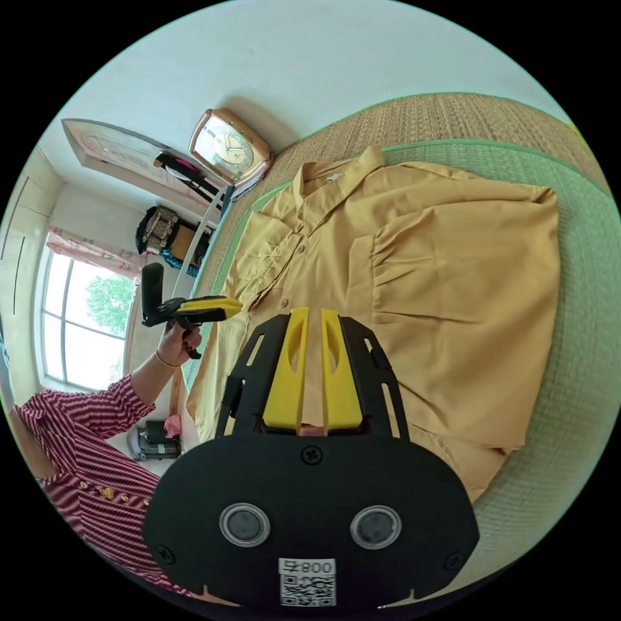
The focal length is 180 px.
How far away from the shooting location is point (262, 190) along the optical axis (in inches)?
24.80

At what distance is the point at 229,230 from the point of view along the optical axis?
768mm

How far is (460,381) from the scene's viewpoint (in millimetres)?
136

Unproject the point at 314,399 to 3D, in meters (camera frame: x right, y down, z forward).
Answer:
(0.001, 0.126, 0.251)

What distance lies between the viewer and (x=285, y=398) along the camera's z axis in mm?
67

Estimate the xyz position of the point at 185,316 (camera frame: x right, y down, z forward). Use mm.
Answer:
(-196, 4, 241)

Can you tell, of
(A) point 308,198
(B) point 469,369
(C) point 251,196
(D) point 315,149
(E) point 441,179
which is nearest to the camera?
(B) point 469,369

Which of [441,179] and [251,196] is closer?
[441,179]

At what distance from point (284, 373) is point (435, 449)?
0.186 meters

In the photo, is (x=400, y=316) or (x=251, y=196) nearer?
(x=400, y=316)

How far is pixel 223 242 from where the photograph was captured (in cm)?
78.1

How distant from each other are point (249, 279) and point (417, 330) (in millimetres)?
422

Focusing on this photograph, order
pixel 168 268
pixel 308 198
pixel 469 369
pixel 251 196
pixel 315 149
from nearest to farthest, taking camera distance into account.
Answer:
pixel 469 369, pixel 308 198, pixel 315 149, pixel 251 196, pixel 168 268

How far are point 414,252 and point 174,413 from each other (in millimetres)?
4813

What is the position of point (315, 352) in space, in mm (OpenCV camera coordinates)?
(3, 59, 270)

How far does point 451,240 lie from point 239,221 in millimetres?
791

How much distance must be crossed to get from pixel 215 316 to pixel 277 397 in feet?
0.762

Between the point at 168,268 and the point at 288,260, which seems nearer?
the point at 288,260

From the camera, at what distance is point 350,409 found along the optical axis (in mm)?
63

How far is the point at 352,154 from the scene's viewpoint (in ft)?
1.083

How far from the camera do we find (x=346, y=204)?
0.286 metres

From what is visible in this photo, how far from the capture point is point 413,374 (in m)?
0.171

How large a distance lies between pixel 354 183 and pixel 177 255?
8.579 feet
